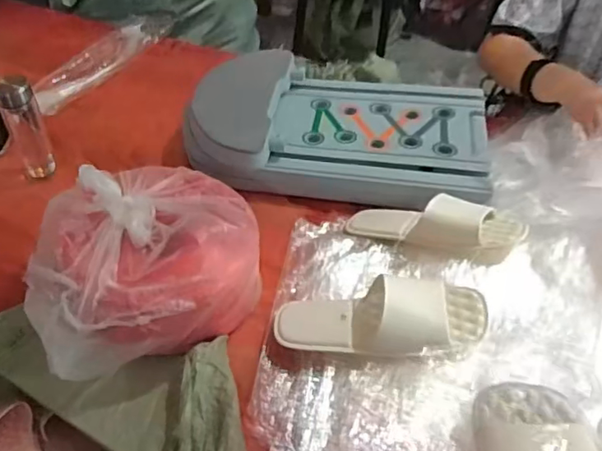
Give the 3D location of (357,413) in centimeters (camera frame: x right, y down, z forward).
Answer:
(6.0, 21.5, 63.1)

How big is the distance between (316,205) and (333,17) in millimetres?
1429

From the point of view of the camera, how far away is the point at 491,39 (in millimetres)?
1121

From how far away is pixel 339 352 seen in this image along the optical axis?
698 millimetres

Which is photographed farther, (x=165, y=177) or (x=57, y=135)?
(x=57, y=135)

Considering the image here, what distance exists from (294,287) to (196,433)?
26.1cm

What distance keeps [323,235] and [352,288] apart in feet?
0.410

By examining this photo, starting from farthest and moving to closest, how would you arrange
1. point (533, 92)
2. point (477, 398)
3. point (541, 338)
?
point (533, 92), point (541, 338), point (477, 398)

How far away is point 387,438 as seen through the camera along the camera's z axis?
23.50 inches

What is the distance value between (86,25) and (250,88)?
2.177 ft

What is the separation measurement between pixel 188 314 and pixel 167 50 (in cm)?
80.5

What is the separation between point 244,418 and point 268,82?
0.624 m

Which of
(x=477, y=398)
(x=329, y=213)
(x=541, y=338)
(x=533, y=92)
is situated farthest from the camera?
(x=533, y=92)

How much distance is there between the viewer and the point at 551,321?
0.709m

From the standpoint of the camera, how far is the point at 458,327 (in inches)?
27.13

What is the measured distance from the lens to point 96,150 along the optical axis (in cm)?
99.5

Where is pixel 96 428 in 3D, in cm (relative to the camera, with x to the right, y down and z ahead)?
(-24.8, 24.8, 61.1)

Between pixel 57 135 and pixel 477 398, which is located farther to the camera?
pixel 57 135

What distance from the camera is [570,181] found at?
0.901 metres

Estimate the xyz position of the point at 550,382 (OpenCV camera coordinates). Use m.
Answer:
(0.253, 0.166, 0.622)

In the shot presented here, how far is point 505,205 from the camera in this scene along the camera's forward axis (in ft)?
2.958

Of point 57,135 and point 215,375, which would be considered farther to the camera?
point 57,135

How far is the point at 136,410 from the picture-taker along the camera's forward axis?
64.8 cm
